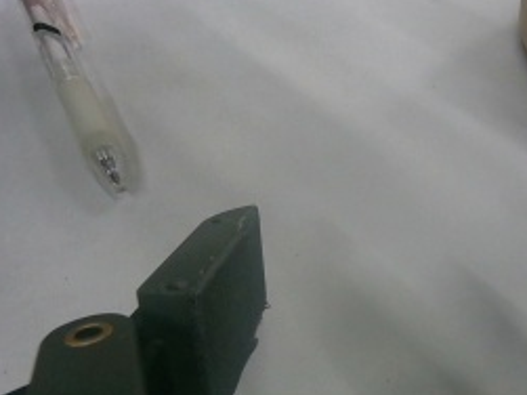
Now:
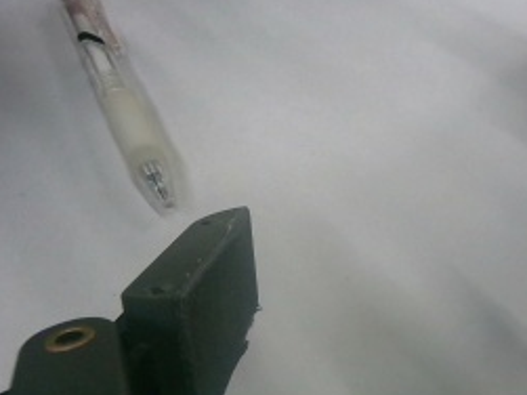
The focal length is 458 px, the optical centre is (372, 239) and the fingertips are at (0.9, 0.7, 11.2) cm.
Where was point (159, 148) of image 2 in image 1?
[112, 134]
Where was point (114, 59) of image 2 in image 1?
[70, 49]
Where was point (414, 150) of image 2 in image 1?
[370, 129]
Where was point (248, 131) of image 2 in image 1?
[203, 115]
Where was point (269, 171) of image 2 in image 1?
[224, 154]
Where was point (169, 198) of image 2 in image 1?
[121, 182]
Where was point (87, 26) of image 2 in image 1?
[43, 17]
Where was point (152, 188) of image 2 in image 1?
[104, 172]
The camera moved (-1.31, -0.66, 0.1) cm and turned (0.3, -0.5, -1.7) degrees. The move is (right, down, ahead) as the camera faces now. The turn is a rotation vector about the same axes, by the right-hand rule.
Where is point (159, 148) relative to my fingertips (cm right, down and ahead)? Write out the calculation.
Match in image 1: (112, 134)
Lens distortion: small
Corrected for the turn = (112, 134) rotated by (-0.3, 0.5, 1.7) degrees = (121, 129)
Parallax in x = 121 − 159 = -38 px
Pixels from centre = 121 − 372 = -251 px
Depth = (focal length × move right − pixels from centre × move ahead) / parallax = (458 × (-1.31) − (-251) × 0.1) / (-38) = (-599.98 − (-25.1)) / (-38) = -574.88 / (-38) = 15.1 cm
Right of the camera = (x − centre x) × depth / focal length = (159 − 372) × 15.1 / 458 = -7.0 cm
Down from the camera = (y − centre y) × depth / focal length = (148 − 239) × 15.1 / 458 = -3.0 cm
From the fingertips = (right, down, depth) − fingertips = (-7.0, -3.0, 15.1) − (0.9, 0.7, 11.2) = (-7.9, -3.7, 3.9) cm
Would closing now pinch that exact spot? no
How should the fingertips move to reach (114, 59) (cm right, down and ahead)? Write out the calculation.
Match in image 1: (70, 49)
Lens distortion: small
Corrected for the turn = (70, 49) rotated by (-0.3, 0.5, 1.7) degrees = (82, 44)
Parallax in x = 82 − 114 = -32 px
Pixels from centre = 82 − 372 = -290 px
Depth = (focal length × move right − pixels from centre × move ahead) / parallax = (458 × (-1.31) − (-290) × 0.1) / (-32) = (-599.98 − (-29)) / (-32) = -570.98 / (-32) = 17.8 cm
Right of the camera ≈ -10.2 cm
Down from the camera ≈ -7.0 cm
From the fingertips = (right, down, depth) − fingertips = (-10.2, -7.0, 17.8) − (0.9, 0.7, 11.2) = (-11.1, -7.7, 6.6) cm
Would closing now pinch that exact spot? no
